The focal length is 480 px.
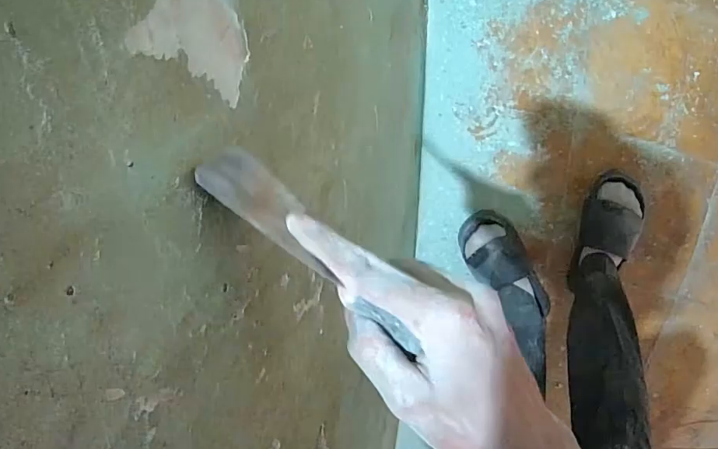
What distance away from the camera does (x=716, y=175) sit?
719 millimetres

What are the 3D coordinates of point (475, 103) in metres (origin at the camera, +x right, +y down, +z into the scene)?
(0.207, -0.222, 0.824)

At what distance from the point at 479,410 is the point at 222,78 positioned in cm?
20.0

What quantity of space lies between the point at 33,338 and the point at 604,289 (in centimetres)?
81.1

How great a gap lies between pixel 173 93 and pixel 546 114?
74.9cm

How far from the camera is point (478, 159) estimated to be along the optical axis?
875 mm

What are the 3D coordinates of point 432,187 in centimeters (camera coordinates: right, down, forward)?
(14.2, -7.4, 92.7)

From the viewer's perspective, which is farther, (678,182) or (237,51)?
(678,182)

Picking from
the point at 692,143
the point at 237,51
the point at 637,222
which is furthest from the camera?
the point at 637,222

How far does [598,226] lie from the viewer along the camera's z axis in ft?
2.742

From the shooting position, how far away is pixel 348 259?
0.218 metres

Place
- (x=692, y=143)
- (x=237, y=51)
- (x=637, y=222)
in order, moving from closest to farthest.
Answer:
(x=237, y=51)
(x=692, y=143)
(x=637, y=222)

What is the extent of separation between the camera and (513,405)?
20.7 cm

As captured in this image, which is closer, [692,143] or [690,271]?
[692,143]

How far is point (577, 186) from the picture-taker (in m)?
0.836

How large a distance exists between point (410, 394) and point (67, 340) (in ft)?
0.498

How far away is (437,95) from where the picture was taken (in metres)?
0.838

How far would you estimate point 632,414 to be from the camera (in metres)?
0.524

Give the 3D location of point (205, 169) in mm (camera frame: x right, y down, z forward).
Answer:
(-69, -27, 211)

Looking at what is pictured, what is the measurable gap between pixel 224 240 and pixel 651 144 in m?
0.801

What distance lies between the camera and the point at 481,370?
0.666 feet

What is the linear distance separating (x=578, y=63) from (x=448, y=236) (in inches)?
16.90
